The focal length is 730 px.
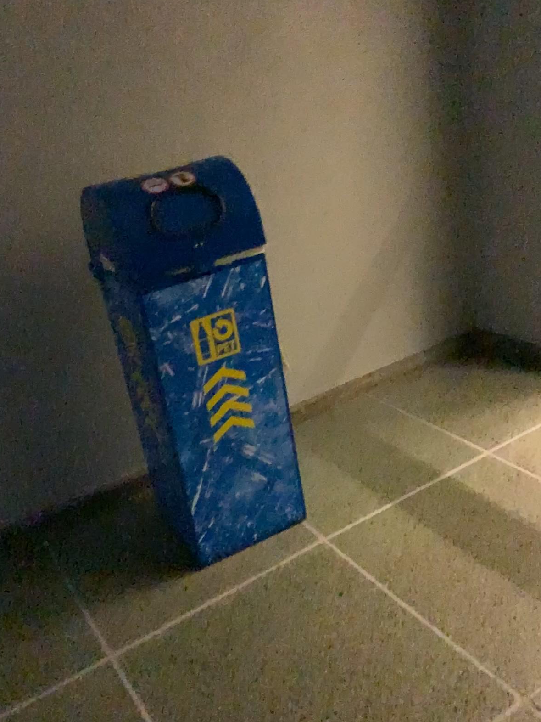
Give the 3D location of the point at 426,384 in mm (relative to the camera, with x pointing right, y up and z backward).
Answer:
(633, -96, -2988)

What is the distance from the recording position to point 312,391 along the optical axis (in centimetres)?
286

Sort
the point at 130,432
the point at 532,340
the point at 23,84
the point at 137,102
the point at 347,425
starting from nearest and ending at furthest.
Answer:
1. the point at 23,84
2. the point at 137,102
3. the point at 130,432
4. the point at 347,425
5. the point at 532,340

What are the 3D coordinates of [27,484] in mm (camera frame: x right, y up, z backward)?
(-784, -398, -2355)

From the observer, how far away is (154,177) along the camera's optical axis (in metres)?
1.80

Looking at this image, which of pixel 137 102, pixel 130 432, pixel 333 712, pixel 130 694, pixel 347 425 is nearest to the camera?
pixel 333 712

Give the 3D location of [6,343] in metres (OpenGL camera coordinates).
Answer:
(-0.79, 0.05, -2.19)

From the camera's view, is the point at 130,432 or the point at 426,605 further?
the point at 130,432

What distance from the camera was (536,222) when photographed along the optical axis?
2750 millimetres

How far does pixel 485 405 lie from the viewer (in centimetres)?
276

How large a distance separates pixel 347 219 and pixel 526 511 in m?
1.21

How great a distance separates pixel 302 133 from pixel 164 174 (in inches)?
33.4

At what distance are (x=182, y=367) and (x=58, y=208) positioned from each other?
676 mm

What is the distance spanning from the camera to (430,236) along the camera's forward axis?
2.97 meters

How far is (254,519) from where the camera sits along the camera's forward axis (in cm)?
216

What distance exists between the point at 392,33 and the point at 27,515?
6.84ft

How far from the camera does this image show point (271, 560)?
2127 mm

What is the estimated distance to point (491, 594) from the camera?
188cm

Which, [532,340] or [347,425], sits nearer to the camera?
[347,425]

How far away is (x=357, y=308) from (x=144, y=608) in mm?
1403

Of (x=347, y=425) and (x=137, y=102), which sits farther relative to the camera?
(x=347, y=425)

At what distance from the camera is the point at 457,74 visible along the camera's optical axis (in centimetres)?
278

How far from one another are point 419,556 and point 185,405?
78 centimetres
